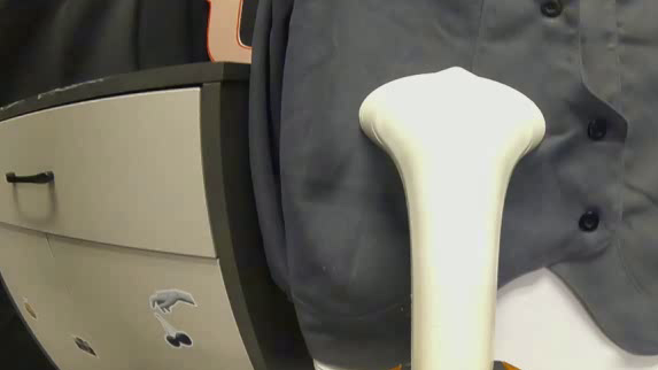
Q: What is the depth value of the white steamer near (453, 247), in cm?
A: 13.7 centimetres
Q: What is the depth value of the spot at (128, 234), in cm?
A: 31.9 centimetres
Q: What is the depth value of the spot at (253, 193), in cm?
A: 32.5 centimetres
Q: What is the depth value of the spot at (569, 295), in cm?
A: 22.7 centimetres
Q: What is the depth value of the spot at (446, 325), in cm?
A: 12.4 centimetres
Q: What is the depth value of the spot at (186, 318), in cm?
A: 34.2 centimetres
